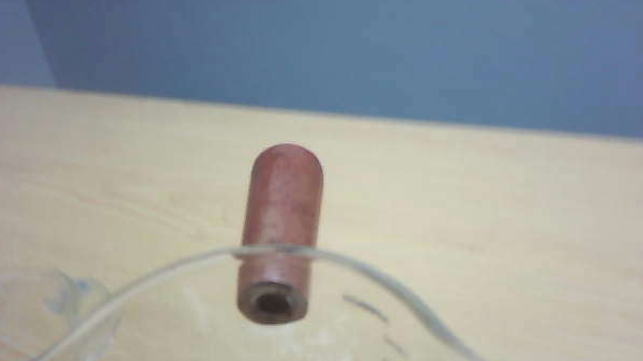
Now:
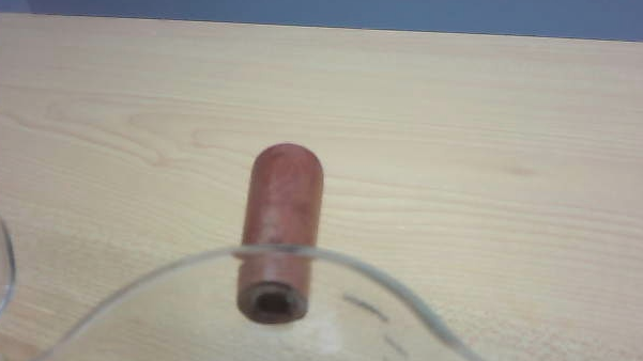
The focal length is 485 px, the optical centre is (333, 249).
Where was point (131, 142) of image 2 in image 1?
[173, 217]
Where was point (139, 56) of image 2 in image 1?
[172, 138]
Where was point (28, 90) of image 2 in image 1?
[82, 168]
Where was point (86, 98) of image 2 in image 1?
[132, 177]
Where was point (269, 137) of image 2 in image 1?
hidden
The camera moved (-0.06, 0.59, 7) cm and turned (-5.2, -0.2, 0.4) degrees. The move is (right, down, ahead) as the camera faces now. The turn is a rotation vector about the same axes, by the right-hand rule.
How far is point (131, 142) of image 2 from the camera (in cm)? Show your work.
In image 1: (173, 217)
Lens distortion: small
Without the rotation = (173, 217) rotated by (5.2, 0.2, -0.4) degrees = (173, 174)
Parallax in x = 173 - 131 = 42 px
Pixels from centre = 173 - 333 = -160 px
Depth = (focal length * move right - pixels from centre * move ahead) / parallax = (485 * (-0.06) - (-160) * 7) / 42 = (-29.1 - (-1120)) / 42 = 1090.9 / 42 = 26.0 cm
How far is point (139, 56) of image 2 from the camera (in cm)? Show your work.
In image 1: (172, 138)
Lens distortion: small
Without the rotation = (172, 138) rotated by (5.2, 0.2, -0.4) degrees = (169, 92)
Parallax in y = 92 - 56 = 36 px
Pixels from centre = 92 - 249 = -157 px
Depth = (focal length * move down - pixels from centre * move ahead) / parallax = (485 * 0.59 - (-157) * 7) / 36 = (286.15 - (-1099)) / 36 = 1385.15 / 36 = 38.5 cm
